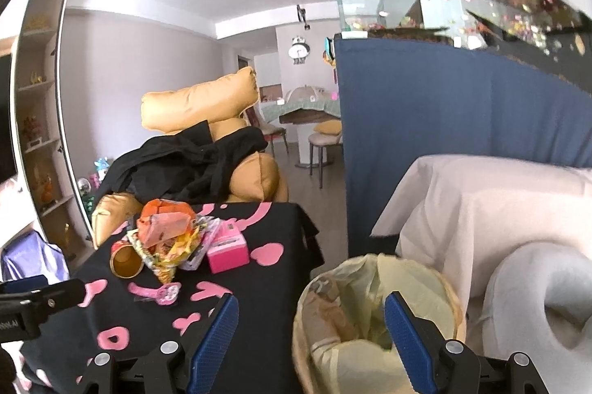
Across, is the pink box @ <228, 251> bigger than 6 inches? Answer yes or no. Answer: no
